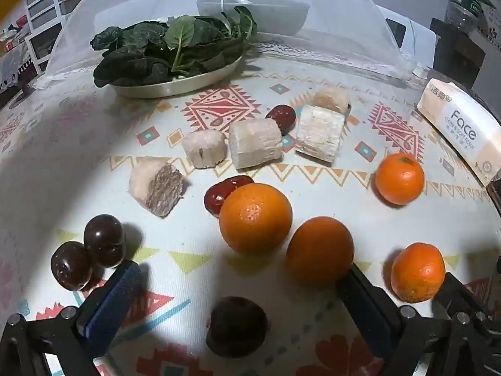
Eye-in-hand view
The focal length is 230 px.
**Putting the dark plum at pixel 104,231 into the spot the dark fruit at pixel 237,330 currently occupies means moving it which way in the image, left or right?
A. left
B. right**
B

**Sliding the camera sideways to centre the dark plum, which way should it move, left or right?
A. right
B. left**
B

